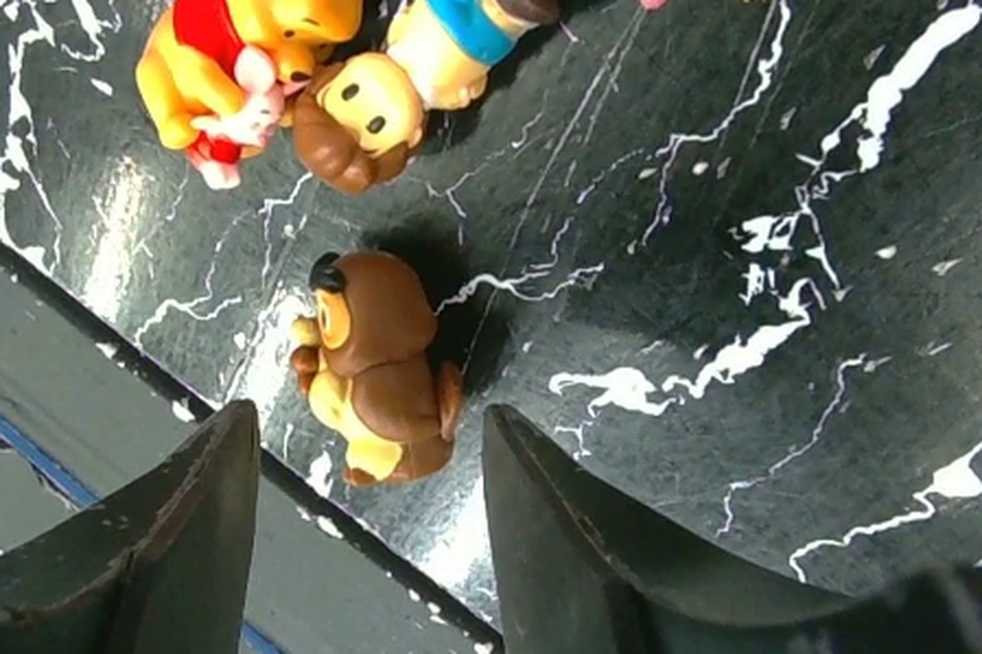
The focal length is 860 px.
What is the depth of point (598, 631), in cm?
7.1
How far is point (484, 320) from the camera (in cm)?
17.6
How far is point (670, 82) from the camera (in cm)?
14.1
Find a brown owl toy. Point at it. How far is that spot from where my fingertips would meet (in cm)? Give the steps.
Where the fingertips would meet: pixel (367, 416), depth ≈ 14.9 cm
Brown owl toy: pixel (366, 381), depth ≈ 16.1 cm
Forward = object depth - fingertip depth = 16.1 - 14.9 = 1.2 cm
Right of the fingertips ≈ 0.0 cm
Down from the fingertips ≈ -0.5 cm
Distance = √(forward² + right² + down²) = √(1.2² + 0.0² + (-0.5)²) = 1.3 cm
